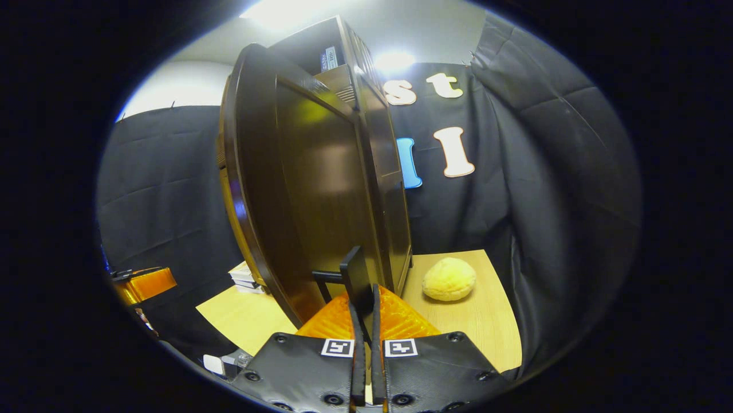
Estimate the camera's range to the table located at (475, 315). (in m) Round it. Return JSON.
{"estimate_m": 0.37}
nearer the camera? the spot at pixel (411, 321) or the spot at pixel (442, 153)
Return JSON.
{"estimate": "spot at pixel (411, 321)"}
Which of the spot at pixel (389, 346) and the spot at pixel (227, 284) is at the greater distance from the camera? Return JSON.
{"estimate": "spot at pixel (227, 284)"}
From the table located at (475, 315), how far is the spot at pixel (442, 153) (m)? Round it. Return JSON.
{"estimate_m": 0.85}
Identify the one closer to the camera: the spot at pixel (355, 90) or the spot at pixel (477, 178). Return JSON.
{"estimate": "spot at pixel (355, 90)"}
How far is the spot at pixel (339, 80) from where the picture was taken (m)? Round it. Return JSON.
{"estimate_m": 0.29}
